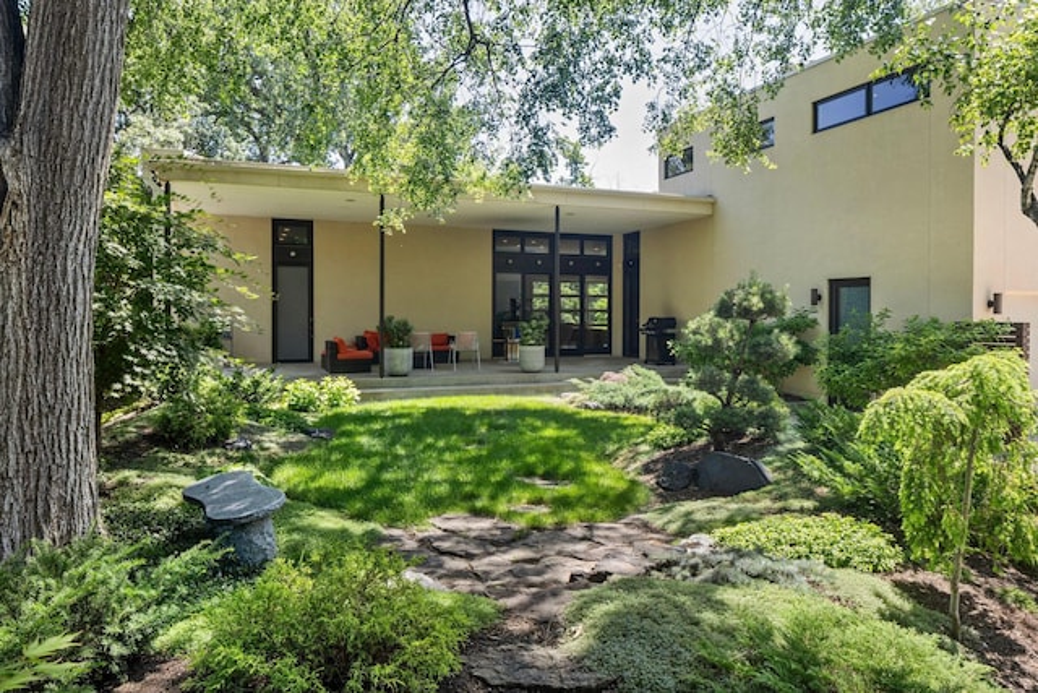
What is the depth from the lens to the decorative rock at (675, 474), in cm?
576.6
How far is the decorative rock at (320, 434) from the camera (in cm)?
711.7
